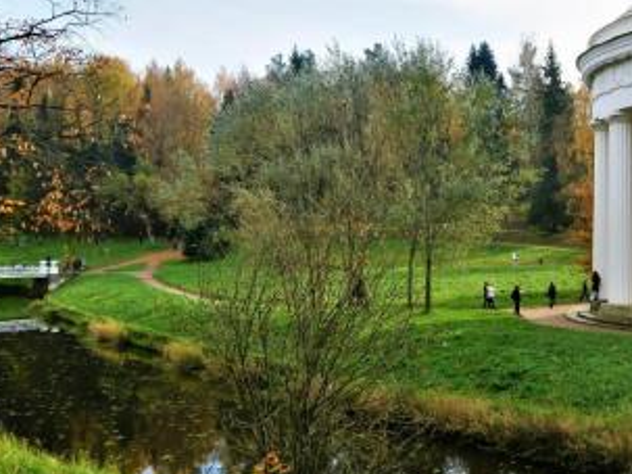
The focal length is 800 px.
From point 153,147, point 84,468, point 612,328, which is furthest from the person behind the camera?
point 153,147

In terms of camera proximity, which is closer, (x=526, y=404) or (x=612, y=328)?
(x=526, y=404)

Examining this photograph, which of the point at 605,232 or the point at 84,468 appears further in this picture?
the point at 605,232

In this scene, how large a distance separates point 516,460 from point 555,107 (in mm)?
53158

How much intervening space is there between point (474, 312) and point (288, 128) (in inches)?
371

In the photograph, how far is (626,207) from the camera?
19594 millimetres

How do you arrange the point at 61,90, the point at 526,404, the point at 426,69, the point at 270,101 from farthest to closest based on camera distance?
the point at 270,101
the point at 426,69
the point at 526,404
the point at 61,90

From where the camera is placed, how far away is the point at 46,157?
973 cm

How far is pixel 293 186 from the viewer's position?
68.0 feet

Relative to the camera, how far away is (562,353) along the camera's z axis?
16577mm

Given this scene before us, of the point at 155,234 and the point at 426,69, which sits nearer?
the point at 426,69

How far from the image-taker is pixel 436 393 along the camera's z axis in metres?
16.3

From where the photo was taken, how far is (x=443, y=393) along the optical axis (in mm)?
16333

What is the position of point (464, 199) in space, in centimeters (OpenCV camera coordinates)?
(447, -113, 2364)

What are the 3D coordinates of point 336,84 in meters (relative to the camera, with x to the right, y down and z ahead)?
(0.85, -5.88, 30.97)

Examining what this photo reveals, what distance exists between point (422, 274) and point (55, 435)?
742 inches

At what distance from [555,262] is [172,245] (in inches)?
1197

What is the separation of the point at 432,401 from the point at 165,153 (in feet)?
162

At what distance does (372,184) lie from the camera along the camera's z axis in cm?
1269

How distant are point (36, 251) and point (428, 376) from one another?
46395mm

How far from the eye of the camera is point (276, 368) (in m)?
9.75

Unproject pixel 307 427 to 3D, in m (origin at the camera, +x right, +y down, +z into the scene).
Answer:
(-0.08, 2.18, 9.18)

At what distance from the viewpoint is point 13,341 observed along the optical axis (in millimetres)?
29719
